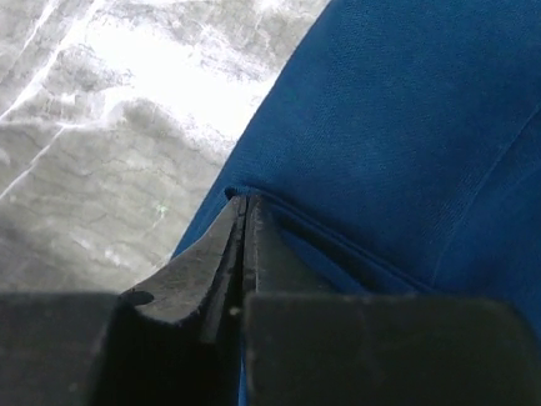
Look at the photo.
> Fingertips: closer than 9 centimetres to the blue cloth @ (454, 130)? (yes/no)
Yes
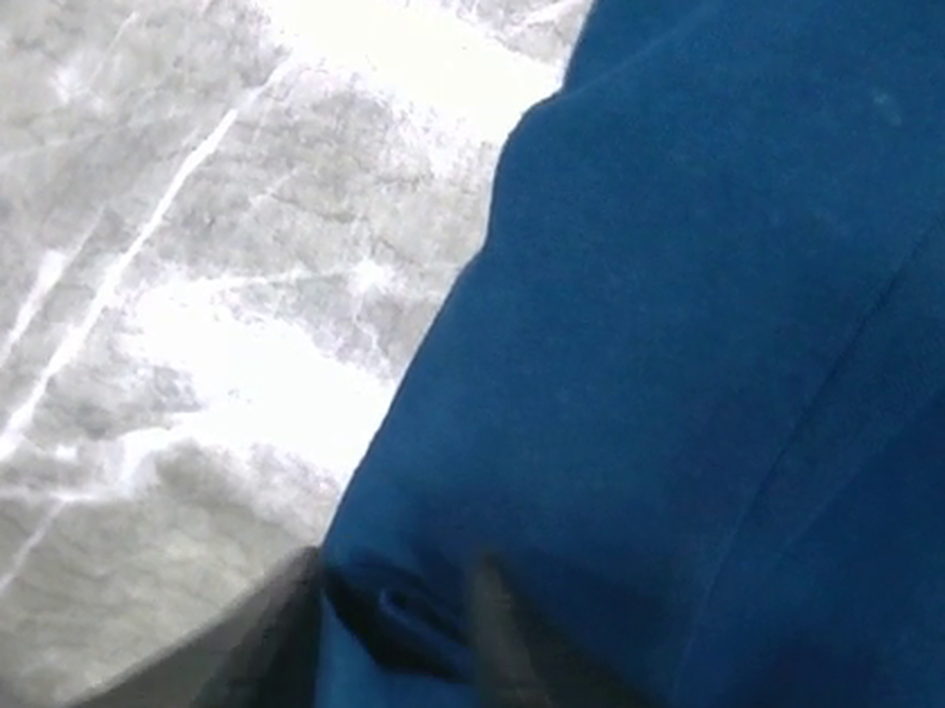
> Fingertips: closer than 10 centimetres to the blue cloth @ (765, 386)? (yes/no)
Yes
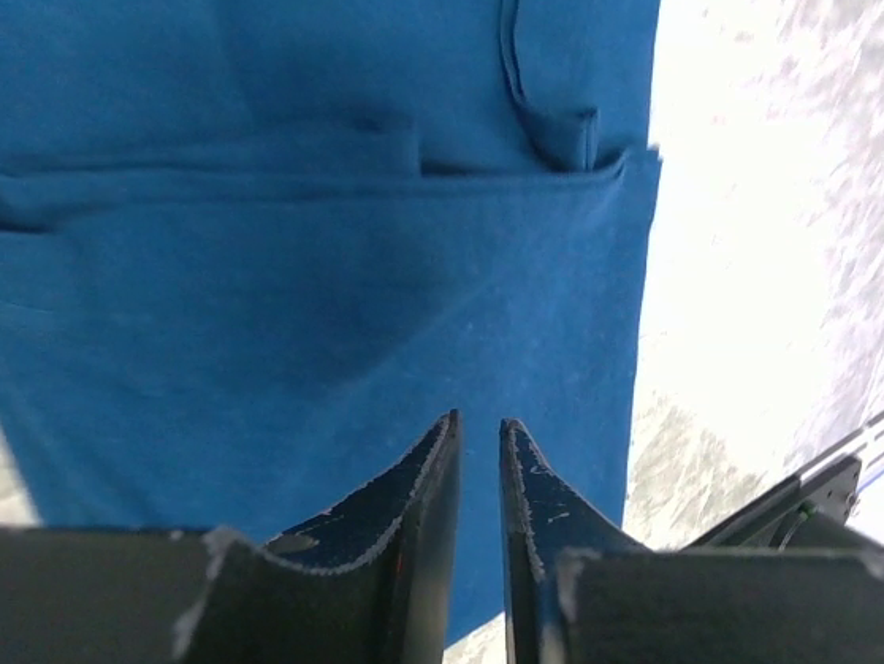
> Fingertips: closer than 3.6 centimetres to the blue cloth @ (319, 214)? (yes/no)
No
